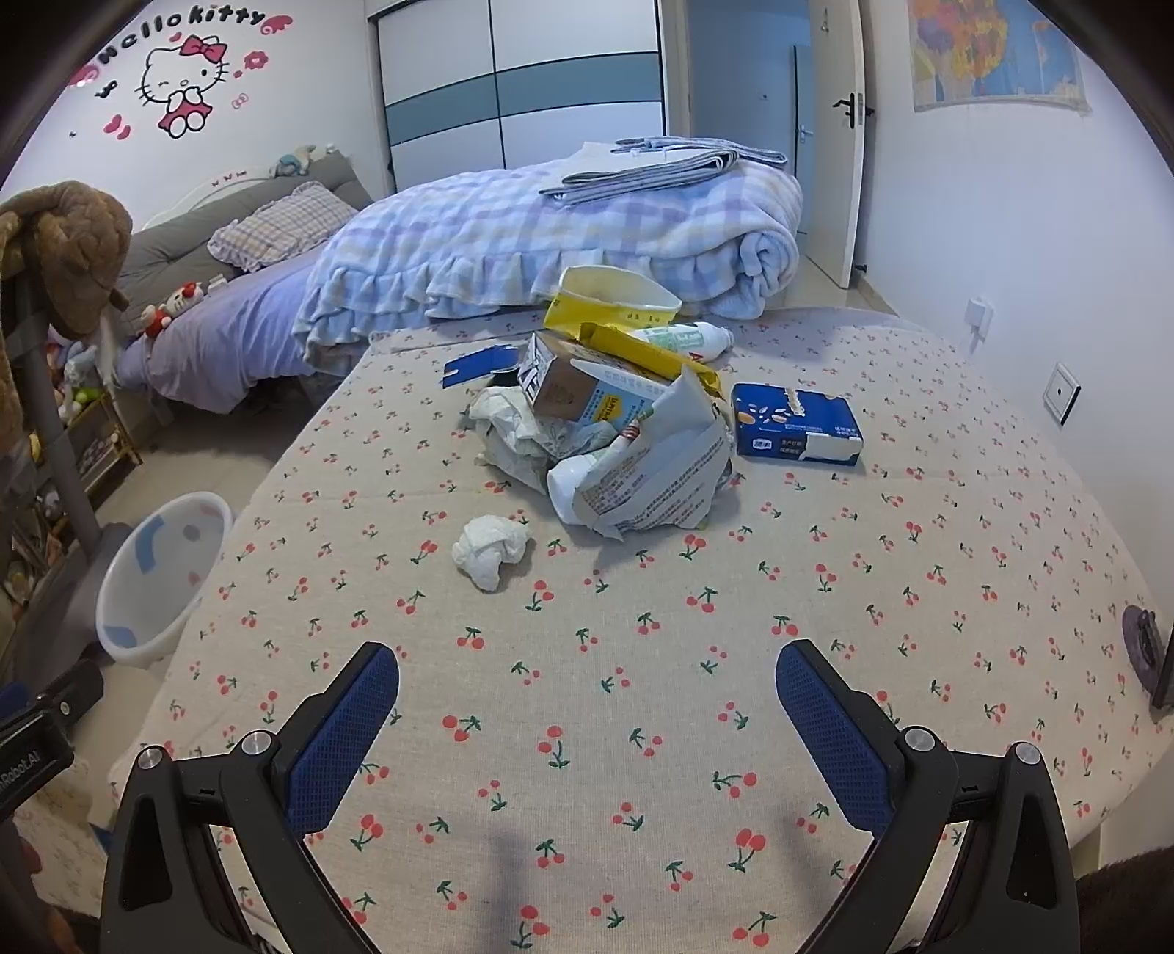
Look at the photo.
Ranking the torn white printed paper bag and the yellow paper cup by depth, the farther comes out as the yellow paper cup.
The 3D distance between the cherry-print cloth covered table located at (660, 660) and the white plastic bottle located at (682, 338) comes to 284 millimeters.
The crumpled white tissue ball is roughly 31 millimeters across.
